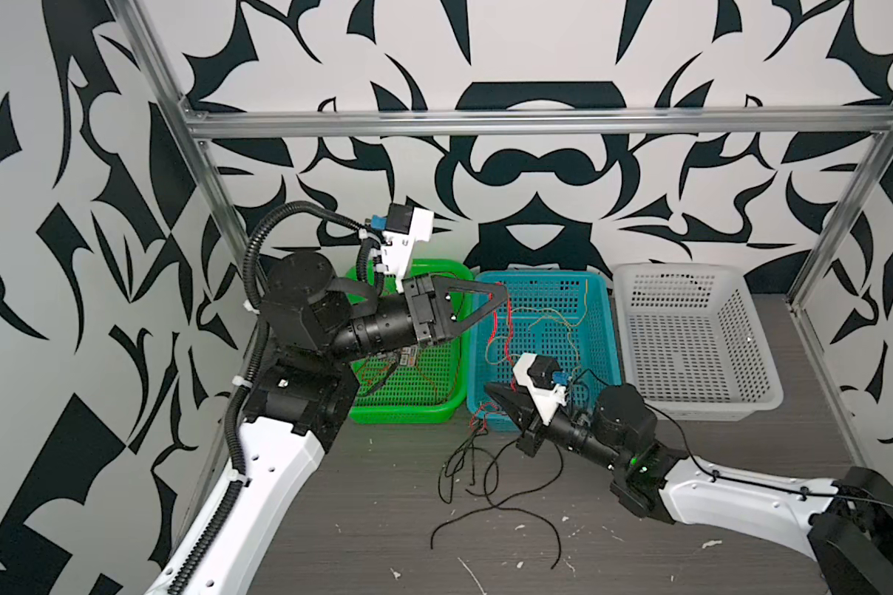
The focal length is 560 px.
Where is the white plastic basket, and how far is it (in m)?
(695, 340), 1.163 m
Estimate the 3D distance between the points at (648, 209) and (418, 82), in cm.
49.9
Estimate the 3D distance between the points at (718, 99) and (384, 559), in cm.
94.1
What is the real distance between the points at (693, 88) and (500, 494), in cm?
75.9
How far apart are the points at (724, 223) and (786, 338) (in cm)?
29.1
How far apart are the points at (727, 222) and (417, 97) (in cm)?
65.3
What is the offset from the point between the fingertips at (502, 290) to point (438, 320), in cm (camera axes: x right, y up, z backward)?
-6.3, -3.3, 3.1
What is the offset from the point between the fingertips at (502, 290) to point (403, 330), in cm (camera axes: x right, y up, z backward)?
-9.7, -4.3, 3.8
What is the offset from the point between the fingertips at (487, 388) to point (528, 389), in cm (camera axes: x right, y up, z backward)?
5.2, 0.5, 10.0
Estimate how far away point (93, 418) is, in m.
0.775
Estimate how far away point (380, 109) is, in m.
0.961
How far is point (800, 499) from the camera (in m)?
0.510
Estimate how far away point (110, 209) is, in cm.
80.2
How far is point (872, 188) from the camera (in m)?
1.042
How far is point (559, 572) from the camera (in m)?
0.867
